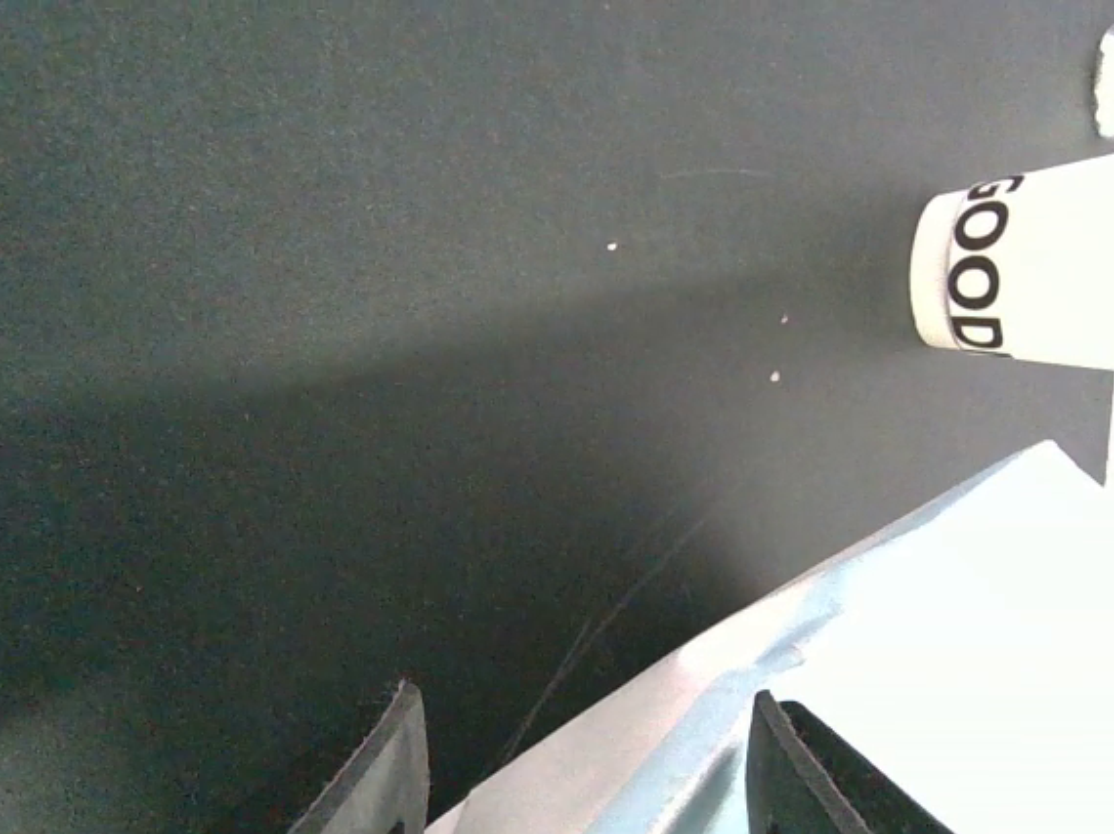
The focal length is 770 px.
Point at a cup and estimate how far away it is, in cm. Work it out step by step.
Pixel: (1066, 264)
Endpoints: (1059, 166), (1059, 362)
Apparent size = 362 - 166 = 196 px
Actual size ≈ 6.8 cm
Distance from the camera = focal length × actual size / apparent size = 770 × 6.8 / 196 = 26.7 cm
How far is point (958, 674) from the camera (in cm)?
14.5
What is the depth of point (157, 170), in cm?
10.7
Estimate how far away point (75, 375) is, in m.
0.10
